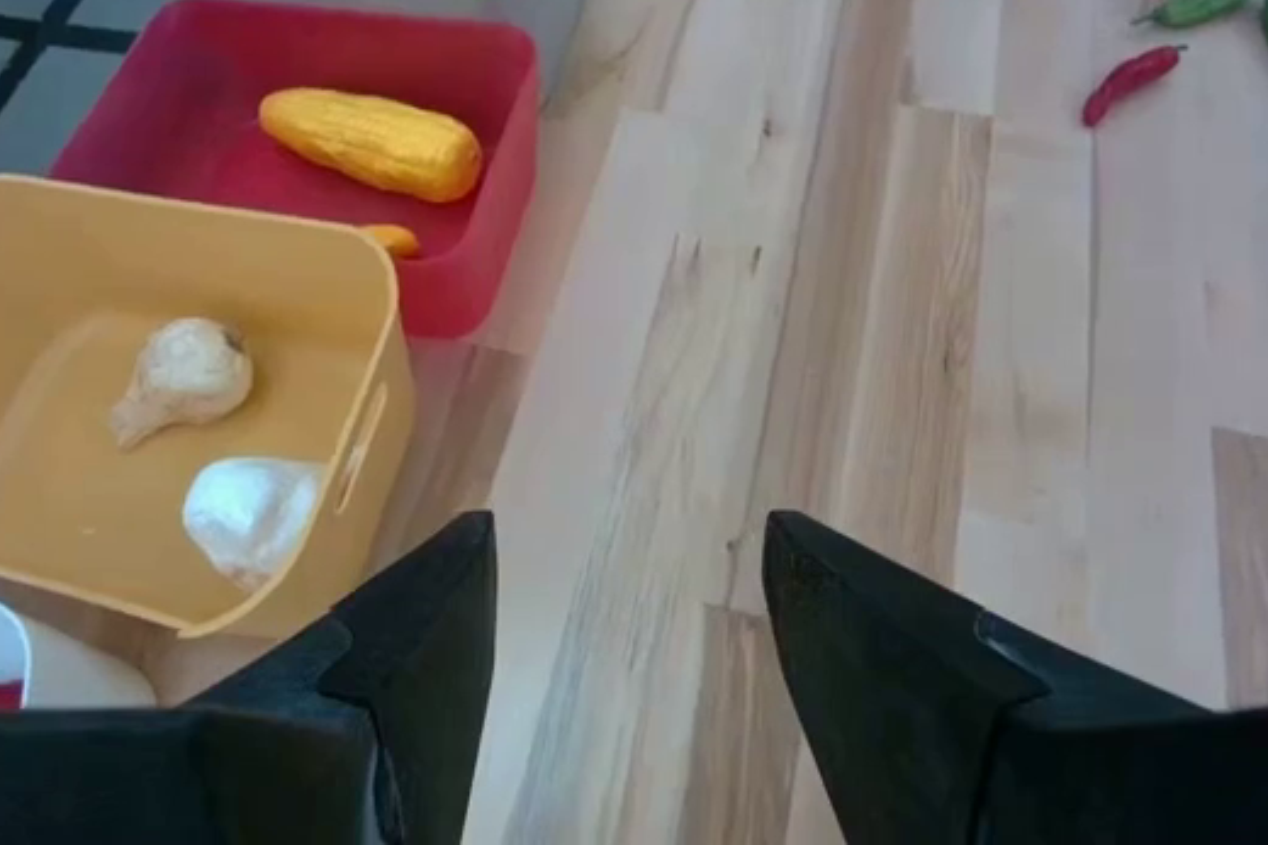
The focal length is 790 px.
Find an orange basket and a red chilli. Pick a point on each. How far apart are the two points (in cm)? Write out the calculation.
Orange basket: pixel (91, 407), depth ~ 34.3 cm
Red chilli: pixel (1130, 79), depth ~ 36.5 cm
Difference across the image ~ 49.7 cm
Depth difference = 36.5 - 34.3 = 2.2 cm
Total distance = sqrt(difference across the image**2 + depth difference**2) = sqrt(49.7**2 + 2.2**2) = 49.7 cm
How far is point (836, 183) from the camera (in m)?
0.364
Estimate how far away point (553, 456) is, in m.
0.318
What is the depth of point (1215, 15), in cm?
38.3
